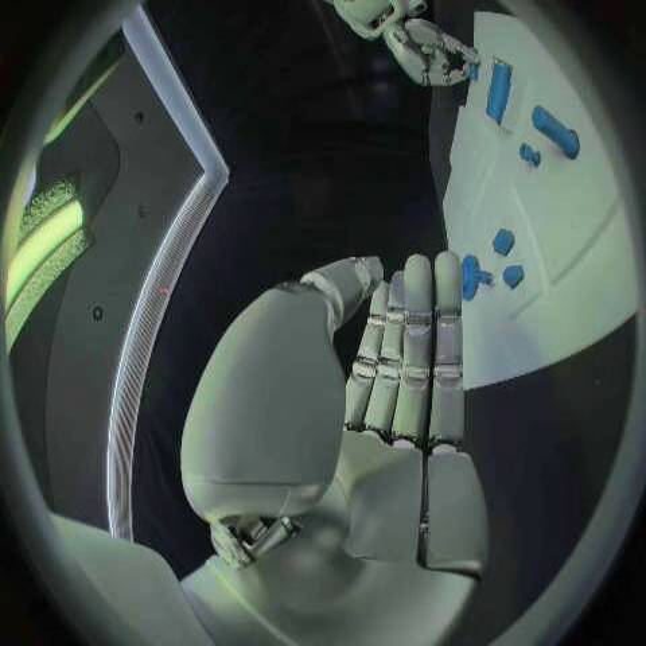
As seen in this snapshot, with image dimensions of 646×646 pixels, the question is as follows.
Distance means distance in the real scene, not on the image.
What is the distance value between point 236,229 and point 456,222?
1307 mm

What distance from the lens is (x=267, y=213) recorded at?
107.4 centimetres

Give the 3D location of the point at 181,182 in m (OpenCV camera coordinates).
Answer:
(-1.289, -1.011, 1.160)

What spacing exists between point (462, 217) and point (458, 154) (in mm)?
105

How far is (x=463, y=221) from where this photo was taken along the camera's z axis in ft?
0.817

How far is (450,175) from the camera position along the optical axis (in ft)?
0.945

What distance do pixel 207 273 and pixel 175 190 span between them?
2.665 feet

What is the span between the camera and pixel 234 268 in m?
1.041

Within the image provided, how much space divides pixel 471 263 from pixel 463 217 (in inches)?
3.52

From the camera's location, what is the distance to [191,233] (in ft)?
4.499

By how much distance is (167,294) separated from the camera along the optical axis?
124.8cm

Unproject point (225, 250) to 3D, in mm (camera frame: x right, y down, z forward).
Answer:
(-692, -401, 1135)

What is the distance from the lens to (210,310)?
3.379ft

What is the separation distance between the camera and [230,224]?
121.5 cm

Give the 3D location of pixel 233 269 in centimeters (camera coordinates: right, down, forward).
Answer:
(-56.7, -26.3, 104.3)

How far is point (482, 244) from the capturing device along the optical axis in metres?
0.190
